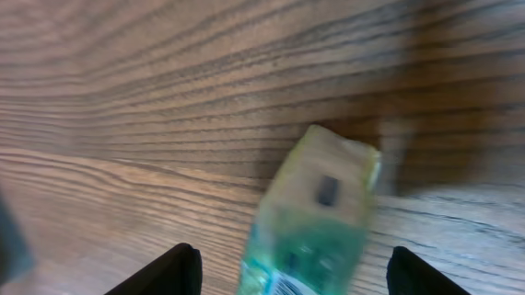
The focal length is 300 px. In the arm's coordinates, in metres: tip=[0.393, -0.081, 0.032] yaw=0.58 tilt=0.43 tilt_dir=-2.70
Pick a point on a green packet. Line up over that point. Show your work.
Green packet: at (308, 232)
Going straight down, the gripper lands at: (287, 260)
Offset right in the image ≈ 0.005 m
Offset up in the image ≈ 0.010 m
Image right, in the arm's axes = (cos(yaw), sin(yaw)) = (cos(0.58), sin(0.58)) = (0.836, 0.548)
Image up, in the arm's axes = (-sin(yaw), cos(yaw)) = (-0.548, 0.836)
Move = offset right × image right + offset up × image up = 0.005 × (0.836, 0.548) + 0.010 × (-0.548, 0.836) = (-0.001, 0.011) m
Target = tip + move = (0.393, -0.081) + (-0.001, 0.011) = (0.392, -0.070) m
Distance to move = √((-0.001)² + 0.011²) = 0.011 m
Lined up before moving (within 0.02 m)? 0.011 < 0.02, so yes
